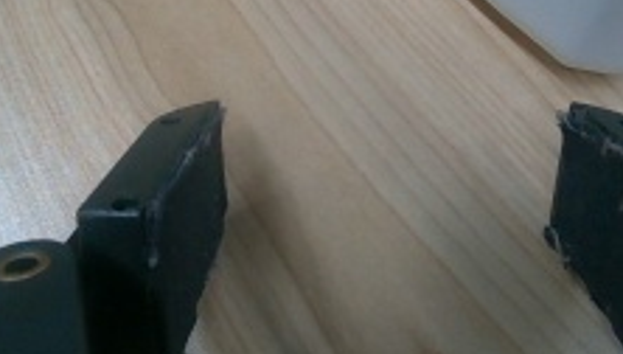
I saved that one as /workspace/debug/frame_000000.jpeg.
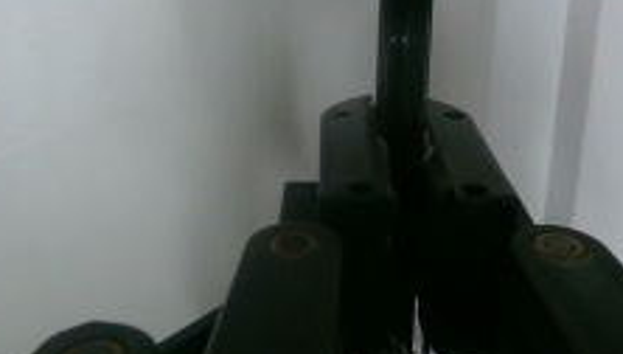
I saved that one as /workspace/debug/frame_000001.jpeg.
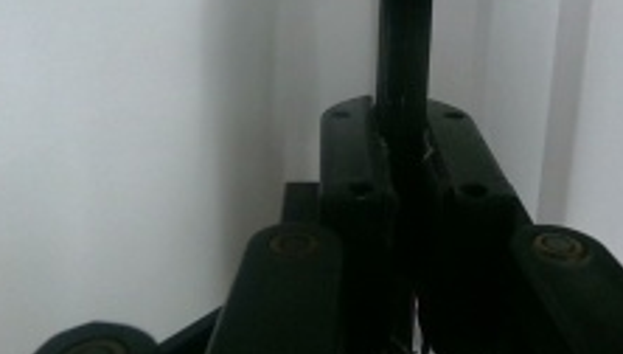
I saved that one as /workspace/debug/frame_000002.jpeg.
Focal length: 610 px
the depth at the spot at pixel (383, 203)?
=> 8 centimetres.
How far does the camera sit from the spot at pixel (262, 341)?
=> 6 centimetres.
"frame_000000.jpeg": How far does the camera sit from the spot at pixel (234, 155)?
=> 12 centimetres.
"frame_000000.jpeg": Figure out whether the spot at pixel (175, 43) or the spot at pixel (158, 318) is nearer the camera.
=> The spot at pixel (158, 318).
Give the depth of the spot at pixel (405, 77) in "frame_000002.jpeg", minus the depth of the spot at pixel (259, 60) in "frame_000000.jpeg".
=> -3 centimetres.
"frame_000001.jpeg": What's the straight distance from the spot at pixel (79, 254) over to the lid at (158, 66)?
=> 7 centimetres.
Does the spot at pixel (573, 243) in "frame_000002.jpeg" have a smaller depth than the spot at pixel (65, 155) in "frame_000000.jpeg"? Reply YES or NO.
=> YES.
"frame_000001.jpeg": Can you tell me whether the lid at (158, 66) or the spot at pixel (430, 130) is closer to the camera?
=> The spot at pixel (430, 130).
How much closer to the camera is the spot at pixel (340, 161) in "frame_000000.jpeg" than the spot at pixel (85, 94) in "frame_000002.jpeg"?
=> 15 centimetres.
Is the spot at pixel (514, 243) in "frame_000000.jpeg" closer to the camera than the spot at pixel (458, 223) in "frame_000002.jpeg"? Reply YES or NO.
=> NO.
